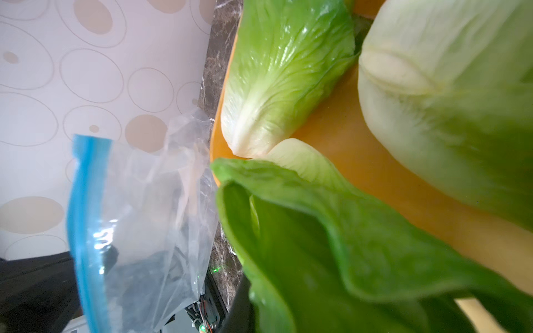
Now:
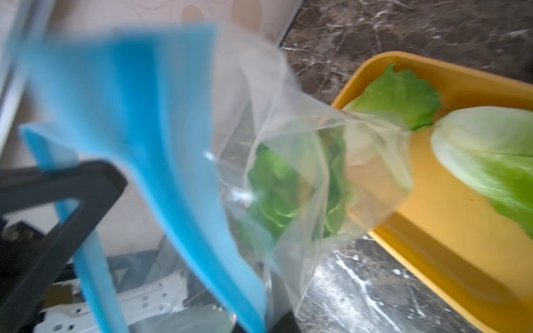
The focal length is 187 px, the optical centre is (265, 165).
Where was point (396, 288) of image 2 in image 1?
out of view
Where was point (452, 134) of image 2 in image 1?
[374, 65]
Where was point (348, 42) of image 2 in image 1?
out of view
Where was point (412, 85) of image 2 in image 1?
out of view
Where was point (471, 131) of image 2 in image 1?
[404, 44]
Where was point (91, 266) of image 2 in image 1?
moved
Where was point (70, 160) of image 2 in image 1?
moved
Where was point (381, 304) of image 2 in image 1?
out of view
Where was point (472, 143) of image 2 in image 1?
[405, 77]
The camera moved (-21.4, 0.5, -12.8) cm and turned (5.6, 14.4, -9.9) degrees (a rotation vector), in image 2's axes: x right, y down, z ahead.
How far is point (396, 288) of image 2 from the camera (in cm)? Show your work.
Match in image 1: out of view, so can't triangulate
Depth by eye ~ 30.9 cm
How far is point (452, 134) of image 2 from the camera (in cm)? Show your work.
Match in image 1: (374, 65)
Lens distortion: small, but non-square pixels can throw off triangulation
Depth by eye ~ 25.4 cm
